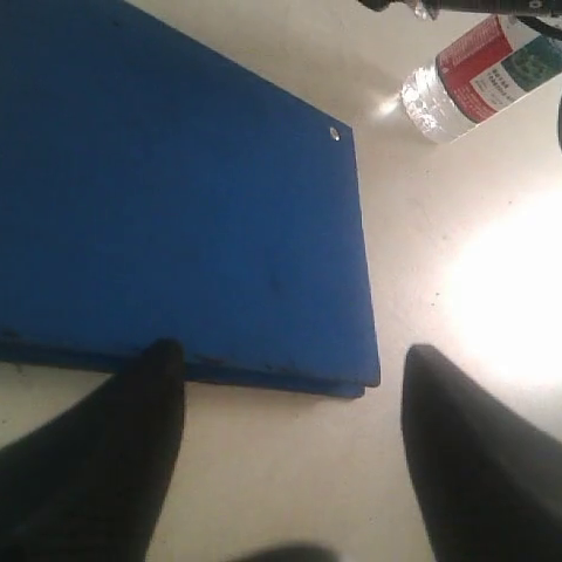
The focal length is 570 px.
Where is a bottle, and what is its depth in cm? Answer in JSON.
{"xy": [502, 59], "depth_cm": 39.3}
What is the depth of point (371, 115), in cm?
40.8
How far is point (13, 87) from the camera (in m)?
0.200
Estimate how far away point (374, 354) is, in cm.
27.8
